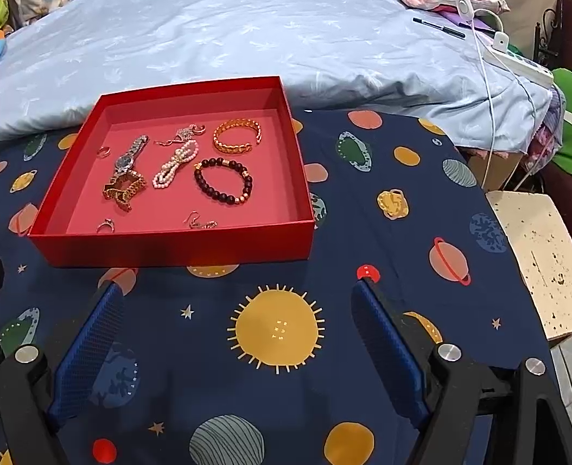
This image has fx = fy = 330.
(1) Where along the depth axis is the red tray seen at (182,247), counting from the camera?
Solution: Approximately 251 millimeters.
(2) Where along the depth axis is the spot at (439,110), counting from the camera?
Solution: Approximately 468 millimeters.
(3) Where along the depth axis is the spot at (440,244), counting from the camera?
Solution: Approximately 300 millimeters.
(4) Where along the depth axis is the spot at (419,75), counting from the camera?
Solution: Approximately 450 millimeters.
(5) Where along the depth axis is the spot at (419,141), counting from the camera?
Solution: Approximately 401 millimeters.
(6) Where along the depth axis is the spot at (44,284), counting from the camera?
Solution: Approximately 249 millimeters.
